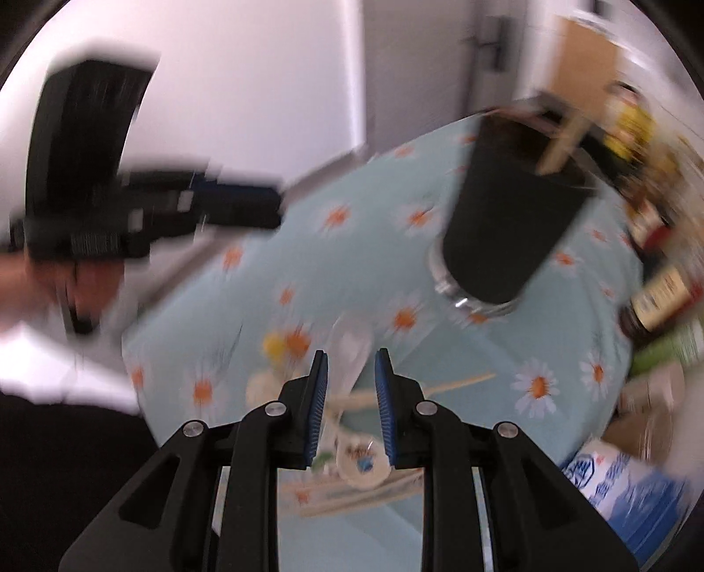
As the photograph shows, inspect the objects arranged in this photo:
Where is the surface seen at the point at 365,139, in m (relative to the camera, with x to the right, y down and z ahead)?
(0.119, -1.056, 1.657)

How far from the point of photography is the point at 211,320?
0.258 metres

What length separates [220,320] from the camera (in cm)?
25.8

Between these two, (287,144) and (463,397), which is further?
(287,144)

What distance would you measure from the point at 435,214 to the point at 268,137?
1346mm

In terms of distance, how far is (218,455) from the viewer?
0.063 metres

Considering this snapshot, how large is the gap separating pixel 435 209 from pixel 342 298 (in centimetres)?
16.9

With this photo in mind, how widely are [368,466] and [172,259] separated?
1.642m

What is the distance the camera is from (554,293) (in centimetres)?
25.0

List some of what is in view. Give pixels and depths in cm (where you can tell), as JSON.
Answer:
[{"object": "clear spoon", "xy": [349, 352]}, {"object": "decorated white spoon", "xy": [361, 460], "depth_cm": 18.8}]

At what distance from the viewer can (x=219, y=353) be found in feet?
0.789

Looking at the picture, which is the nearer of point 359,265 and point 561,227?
point 561,227

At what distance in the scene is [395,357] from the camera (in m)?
0.231

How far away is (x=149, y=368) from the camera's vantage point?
232 mm

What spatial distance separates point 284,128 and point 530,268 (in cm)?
152.4

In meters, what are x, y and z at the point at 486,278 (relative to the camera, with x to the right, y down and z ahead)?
(0.118, -0.011, 0.211)

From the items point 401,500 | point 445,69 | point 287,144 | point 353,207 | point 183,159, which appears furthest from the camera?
point 287,144

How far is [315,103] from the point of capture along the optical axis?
128.4cm
